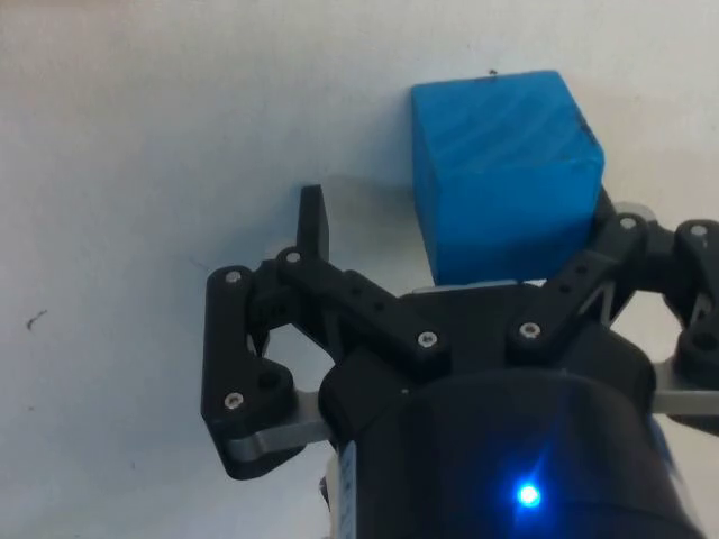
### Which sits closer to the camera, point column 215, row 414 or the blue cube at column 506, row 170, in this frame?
Point column 215, row 414.

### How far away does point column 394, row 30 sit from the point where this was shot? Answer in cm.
21.4 centimeters.

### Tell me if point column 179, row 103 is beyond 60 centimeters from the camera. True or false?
False.

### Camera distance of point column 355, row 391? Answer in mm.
138 millimeters.

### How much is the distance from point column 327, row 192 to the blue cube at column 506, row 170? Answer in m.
0.084 meters.

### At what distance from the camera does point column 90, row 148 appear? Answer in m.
0.236 meters.

